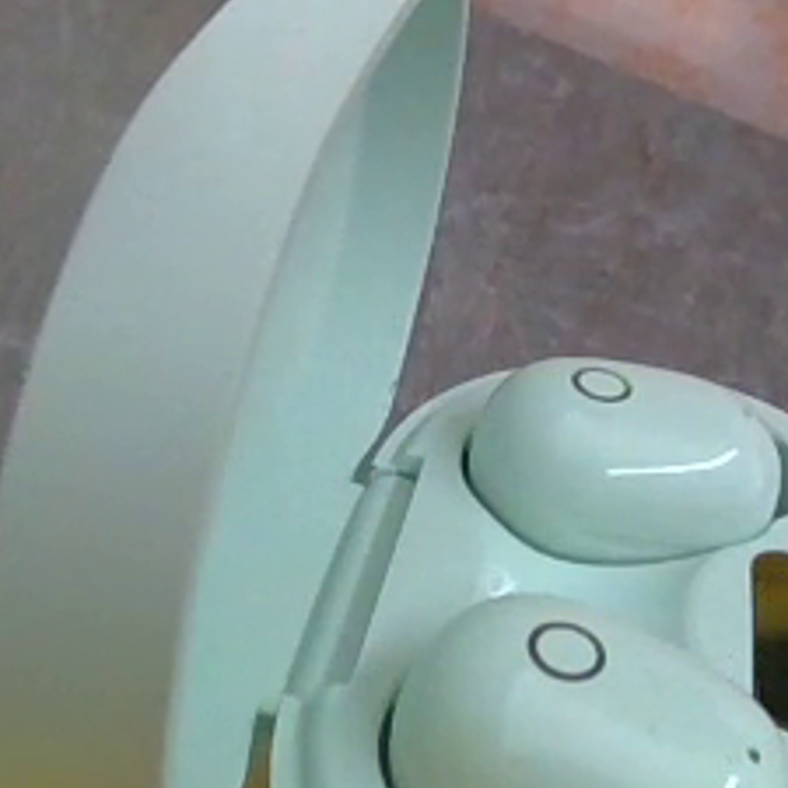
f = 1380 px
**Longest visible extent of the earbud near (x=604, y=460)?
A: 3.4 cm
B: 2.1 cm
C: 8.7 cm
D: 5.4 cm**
B

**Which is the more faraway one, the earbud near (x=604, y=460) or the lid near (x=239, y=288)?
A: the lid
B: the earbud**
B

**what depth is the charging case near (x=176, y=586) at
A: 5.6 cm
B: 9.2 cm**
A

